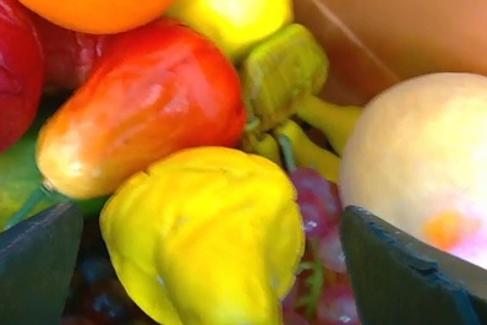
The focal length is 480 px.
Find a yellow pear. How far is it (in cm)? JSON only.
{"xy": [203, 245], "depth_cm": 12.5}
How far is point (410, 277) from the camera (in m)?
0.096
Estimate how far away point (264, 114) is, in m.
0.205
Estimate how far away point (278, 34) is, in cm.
20.3
